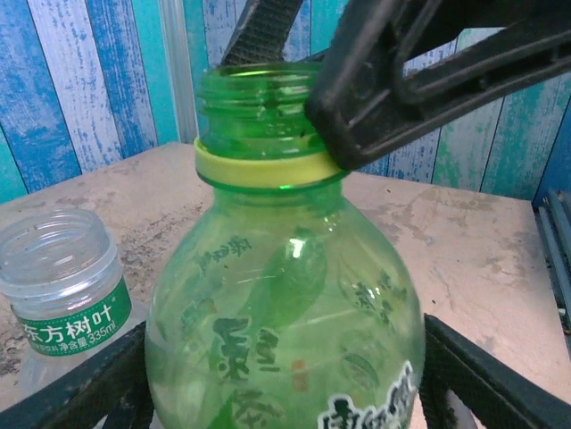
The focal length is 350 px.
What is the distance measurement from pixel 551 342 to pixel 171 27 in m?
0.82

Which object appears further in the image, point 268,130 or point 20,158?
point 20,158

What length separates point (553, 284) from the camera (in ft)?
1.23

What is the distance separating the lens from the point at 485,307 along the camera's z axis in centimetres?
31.8

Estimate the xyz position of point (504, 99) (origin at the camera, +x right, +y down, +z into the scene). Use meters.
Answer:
(0.333, -0.176, 0.528)

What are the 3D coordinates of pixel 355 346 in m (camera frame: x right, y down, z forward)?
(0.013, 0.025, 0.067)

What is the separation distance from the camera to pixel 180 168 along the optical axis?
64.3 centimetres

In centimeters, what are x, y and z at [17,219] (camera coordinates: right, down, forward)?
(-36.9, 0.6, 47.1)

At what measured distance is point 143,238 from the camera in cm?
42.8

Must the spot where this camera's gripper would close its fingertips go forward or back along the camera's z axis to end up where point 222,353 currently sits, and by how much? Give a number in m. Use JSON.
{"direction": "back", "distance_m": 0.030}

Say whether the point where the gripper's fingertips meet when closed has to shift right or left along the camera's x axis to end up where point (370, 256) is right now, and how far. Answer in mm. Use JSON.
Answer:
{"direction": "right", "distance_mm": 18}

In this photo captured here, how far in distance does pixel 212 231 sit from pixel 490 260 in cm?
39.2

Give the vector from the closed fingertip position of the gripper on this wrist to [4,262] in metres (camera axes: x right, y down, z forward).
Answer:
(-0.101, -0.016, 0.027)

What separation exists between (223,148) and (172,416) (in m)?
0.06

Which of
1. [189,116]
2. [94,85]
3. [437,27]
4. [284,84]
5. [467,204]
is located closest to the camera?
[284,84]

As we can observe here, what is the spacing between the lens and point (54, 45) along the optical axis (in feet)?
1.83

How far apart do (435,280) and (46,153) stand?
2.031 feet

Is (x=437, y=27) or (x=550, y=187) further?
(x=550, y=187)

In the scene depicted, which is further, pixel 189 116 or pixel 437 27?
pixel 189 116

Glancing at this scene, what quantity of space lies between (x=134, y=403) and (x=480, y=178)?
2.097ft

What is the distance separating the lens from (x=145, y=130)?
746 mm

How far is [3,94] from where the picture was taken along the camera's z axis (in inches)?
19.99

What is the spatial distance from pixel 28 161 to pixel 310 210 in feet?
2.12

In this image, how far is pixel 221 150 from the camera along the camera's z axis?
6.7 cm

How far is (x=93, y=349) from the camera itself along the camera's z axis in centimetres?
13.6

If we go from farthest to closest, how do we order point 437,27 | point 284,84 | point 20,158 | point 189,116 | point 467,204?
point 189,116
point 20,158
point 467,204
point 437,27
point 284,84

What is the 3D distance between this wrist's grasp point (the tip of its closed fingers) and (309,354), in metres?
0.03
